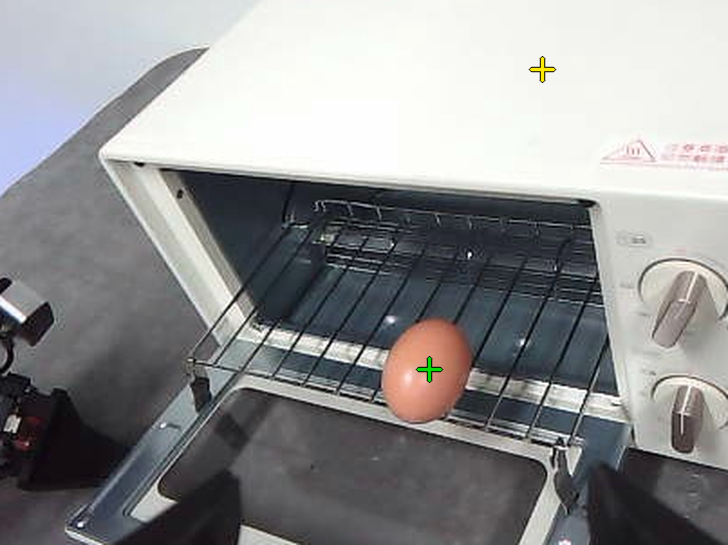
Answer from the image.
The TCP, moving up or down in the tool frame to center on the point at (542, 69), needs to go 0.033 metres up.
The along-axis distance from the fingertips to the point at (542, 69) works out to 0.305 metres.
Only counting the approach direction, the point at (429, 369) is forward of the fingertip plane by 0.274 metres.
